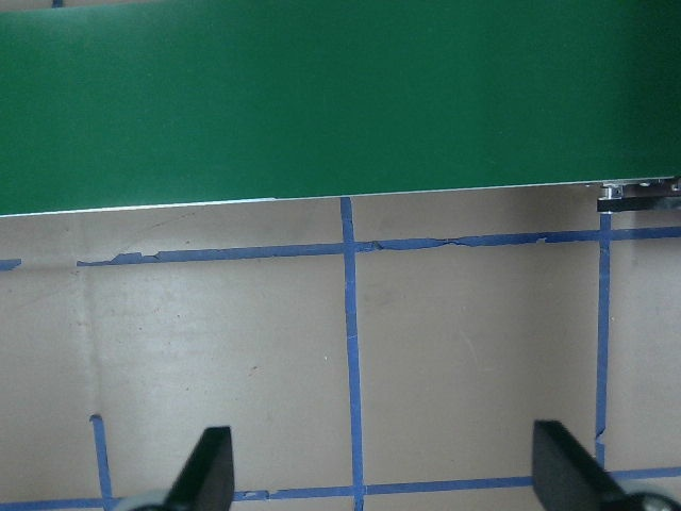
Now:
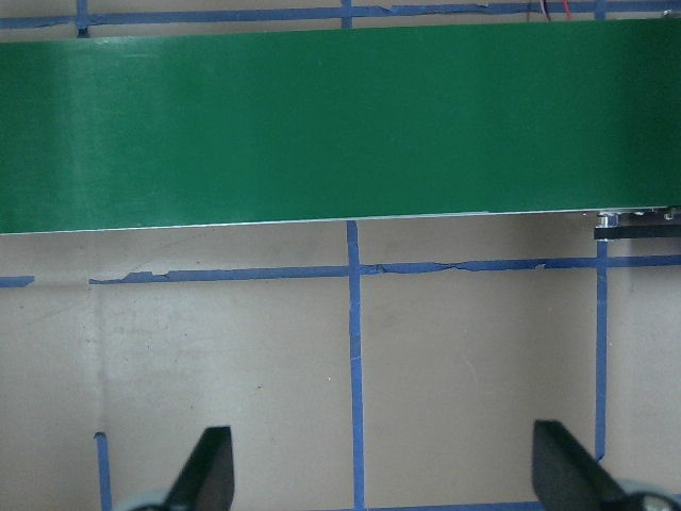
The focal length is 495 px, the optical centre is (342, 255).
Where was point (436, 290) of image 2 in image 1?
[434, 266]
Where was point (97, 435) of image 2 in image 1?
[93, 418]
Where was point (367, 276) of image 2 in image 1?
[362, 253]
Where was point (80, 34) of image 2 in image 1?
[55, 3]
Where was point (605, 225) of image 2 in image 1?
[609, 196]
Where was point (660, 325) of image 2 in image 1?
[663, 298]
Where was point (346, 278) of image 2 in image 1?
[341, 256]
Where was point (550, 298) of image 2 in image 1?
[551, 273]
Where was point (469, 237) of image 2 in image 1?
[468, 212]
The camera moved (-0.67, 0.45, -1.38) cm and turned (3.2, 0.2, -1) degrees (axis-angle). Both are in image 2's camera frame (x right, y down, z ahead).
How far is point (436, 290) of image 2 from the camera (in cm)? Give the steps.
Match in image 1: (434, 266)
Lens distortion: small
With the camera's turn undone = (434, 266) rotated by (-3.2, -0.2, 1) degrees = (432, 295)
Shift in y = 295 - 290 = 5 px, too small to triangulate
Depth by eye ≈ 47.6 cm
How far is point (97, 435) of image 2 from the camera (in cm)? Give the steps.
Match in image 1: (93, 418)
Lens distortion: small
With the camera's turn undone = (93, 418) rotated by (-3.2, -0.2, 1) degrees = (83, 445)
Shift in x = 83 - 97 = -14 px
Pixels from centre = 83 - 342 = -259 px
Depth = (focal length * move right - pixels from centre * move ahead) / shift = (495 * (-0.67) - (-259) * (-1.38)) / (-14) = (-331.65 - 357.42) / (-14) = -689.07 / (-14) = 49.2 cm
